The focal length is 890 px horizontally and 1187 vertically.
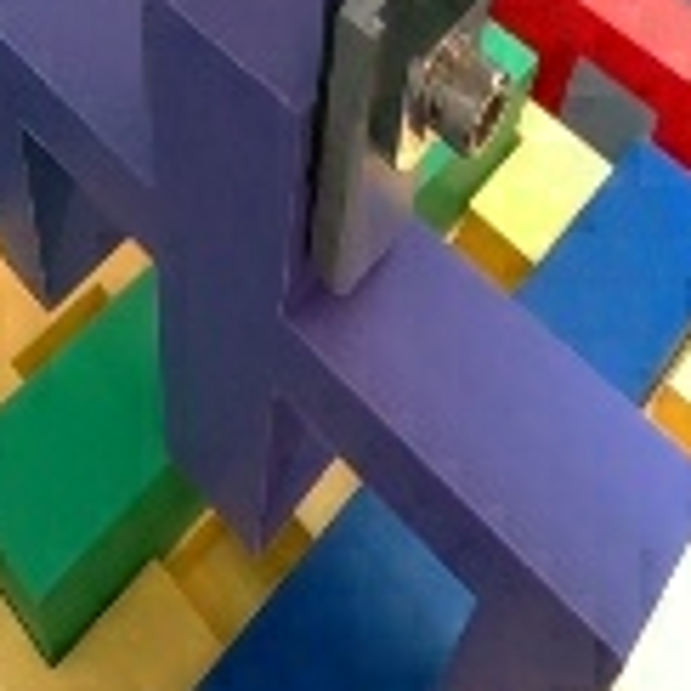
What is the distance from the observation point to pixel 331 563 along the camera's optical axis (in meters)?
0.202

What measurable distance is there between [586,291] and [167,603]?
12.7cm

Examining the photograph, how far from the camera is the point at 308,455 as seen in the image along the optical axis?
0.631 feet

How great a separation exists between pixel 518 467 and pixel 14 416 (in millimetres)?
125

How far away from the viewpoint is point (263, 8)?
0.130 m

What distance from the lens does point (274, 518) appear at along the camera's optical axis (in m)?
0.195

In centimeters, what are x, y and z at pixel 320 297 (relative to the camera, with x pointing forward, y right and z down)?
(15.0, -0.5, -0.6)

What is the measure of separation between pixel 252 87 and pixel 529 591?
0.069 m

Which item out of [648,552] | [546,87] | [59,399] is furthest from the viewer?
[546,87]

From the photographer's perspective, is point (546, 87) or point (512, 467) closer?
point (512, 467)

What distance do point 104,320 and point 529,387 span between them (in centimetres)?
11.8

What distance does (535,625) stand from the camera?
13.9 centimetres

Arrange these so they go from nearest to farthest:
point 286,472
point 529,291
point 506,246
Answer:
1. point 286,472
2. point 529,291
3. point 506,246

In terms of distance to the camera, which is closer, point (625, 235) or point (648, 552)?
point (648, 552)

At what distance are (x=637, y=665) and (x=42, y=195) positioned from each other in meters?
0.169

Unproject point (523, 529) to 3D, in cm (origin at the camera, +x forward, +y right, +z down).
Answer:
(13.6, 2.6, 2.0)

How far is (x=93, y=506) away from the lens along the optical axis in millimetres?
200

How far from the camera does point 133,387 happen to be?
0.706 feet

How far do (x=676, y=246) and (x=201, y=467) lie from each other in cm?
14.5

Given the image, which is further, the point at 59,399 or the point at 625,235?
the point at 625,235

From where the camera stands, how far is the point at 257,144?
0.130m

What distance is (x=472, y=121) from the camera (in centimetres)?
11.6

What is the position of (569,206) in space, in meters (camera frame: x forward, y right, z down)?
(0.301, 0.071, -0.034)
